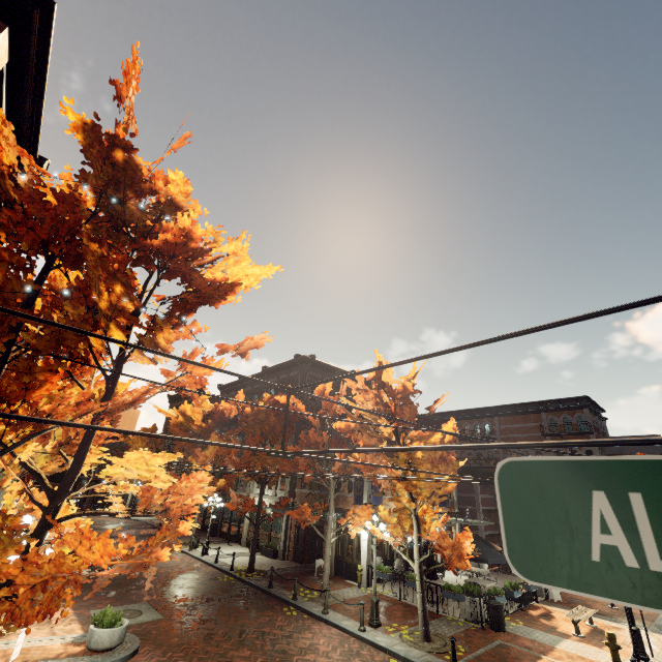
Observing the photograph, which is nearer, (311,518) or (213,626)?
(213,626)

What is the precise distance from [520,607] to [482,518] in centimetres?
944

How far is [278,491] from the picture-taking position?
80.6 feet

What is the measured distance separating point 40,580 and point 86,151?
20.1ft

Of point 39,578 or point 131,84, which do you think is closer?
point 39,578

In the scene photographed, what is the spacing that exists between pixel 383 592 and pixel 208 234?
60.6ft

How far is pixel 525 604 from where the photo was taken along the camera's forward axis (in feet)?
53.0

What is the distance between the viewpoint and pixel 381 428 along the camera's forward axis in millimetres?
15227

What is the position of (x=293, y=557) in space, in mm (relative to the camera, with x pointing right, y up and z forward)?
(-2499, -14958, 21906)

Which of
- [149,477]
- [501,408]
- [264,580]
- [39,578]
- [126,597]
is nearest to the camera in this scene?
[39,578]

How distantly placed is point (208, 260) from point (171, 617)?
13810mm

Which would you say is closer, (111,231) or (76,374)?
(111,231)

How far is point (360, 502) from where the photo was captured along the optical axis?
18656 mm

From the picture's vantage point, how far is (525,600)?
16203mm

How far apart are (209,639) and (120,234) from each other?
12869 mm

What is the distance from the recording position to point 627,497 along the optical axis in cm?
122

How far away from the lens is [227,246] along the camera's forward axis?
293 inches

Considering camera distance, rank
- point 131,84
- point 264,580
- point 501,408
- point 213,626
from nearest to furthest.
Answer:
point 131,84 → point 213,626 → point 264,580 → point 501,408

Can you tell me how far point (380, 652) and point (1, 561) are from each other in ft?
38.7

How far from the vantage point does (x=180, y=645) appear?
1041 centimetres

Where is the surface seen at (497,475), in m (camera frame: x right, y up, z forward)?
(0.78, -0.68, 1.56)

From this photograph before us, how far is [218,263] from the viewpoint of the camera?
25.5ft

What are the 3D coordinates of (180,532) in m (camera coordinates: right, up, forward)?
(-2.70, -3.61, 5.95)
